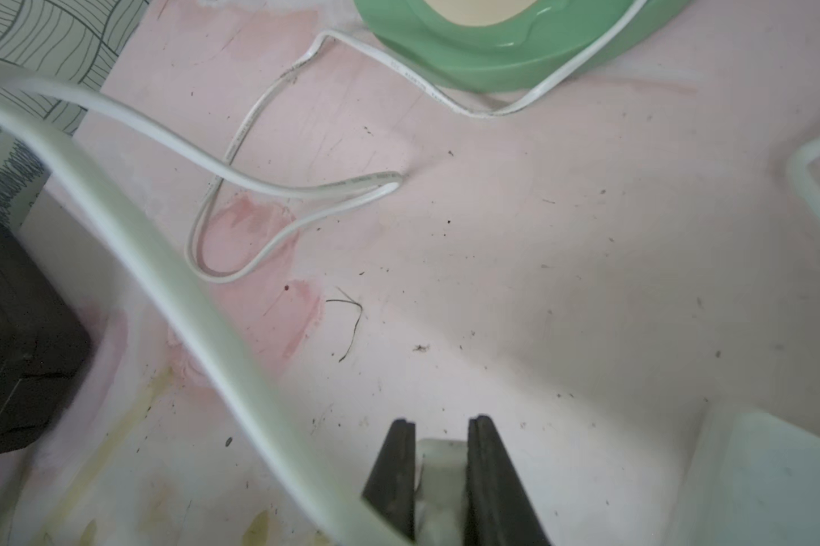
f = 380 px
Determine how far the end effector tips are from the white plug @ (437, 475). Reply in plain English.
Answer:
About 0.020 metres from the white plug @ (437, 475).
